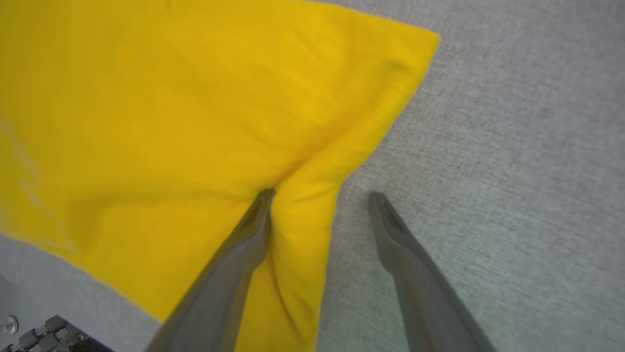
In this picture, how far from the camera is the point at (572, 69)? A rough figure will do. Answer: About 0.08 m
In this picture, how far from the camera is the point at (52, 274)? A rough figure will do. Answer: About 0.13 m
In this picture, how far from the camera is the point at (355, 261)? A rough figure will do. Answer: About 0.10 m
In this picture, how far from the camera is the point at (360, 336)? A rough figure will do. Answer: About 0.10 m
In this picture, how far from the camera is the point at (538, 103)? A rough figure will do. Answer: About 0.09 m
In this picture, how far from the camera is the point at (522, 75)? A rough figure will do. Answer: About 0.09 m
